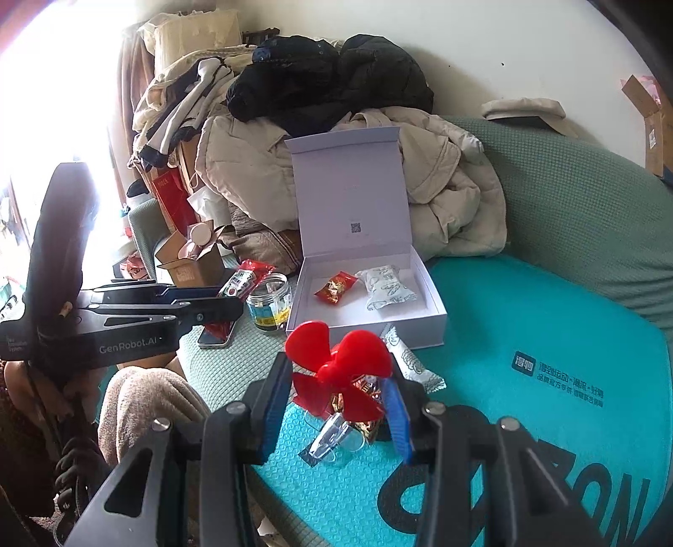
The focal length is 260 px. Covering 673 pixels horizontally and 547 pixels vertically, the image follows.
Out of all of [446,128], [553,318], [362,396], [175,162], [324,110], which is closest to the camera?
[362,396]

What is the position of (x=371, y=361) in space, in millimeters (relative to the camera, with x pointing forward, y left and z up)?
(103, -15, -29)

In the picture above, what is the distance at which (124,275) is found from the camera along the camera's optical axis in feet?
3.546

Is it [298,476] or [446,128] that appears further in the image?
[446,128]

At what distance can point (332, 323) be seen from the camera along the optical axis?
17.00 inches

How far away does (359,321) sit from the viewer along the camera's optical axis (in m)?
0.425

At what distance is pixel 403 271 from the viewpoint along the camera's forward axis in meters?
0.527

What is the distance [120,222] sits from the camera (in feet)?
3.679

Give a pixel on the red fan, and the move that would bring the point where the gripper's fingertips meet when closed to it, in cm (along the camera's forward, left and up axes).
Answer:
(340,370), offset (-2.5, -0.2, 0.3)

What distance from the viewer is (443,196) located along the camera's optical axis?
0.510m

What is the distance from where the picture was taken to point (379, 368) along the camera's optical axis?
103 millimetres

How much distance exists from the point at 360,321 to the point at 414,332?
0.105m

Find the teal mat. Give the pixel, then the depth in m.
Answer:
[525, 336], 0.333 m

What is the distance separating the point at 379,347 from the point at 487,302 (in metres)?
0.405

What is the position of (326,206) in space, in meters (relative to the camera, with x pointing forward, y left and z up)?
(0.504, 0.014, 0.170)

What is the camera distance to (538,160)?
38.4cm

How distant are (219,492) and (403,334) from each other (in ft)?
1.074

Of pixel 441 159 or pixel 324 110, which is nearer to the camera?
pixel 441 159

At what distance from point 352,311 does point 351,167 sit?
0.949 ft
